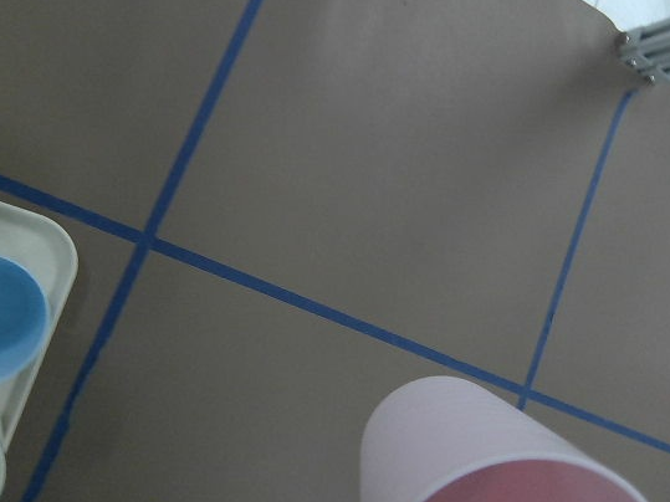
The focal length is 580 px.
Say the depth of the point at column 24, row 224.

15.1 in

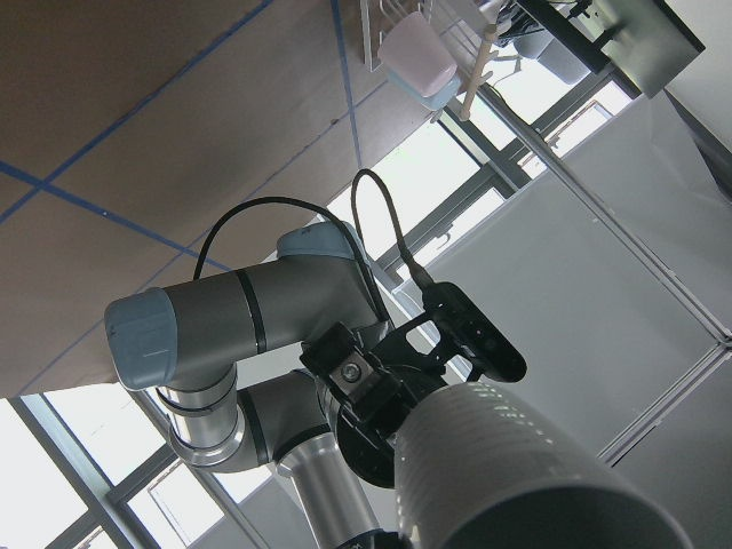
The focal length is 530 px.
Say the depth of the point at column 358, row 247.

20.6 in

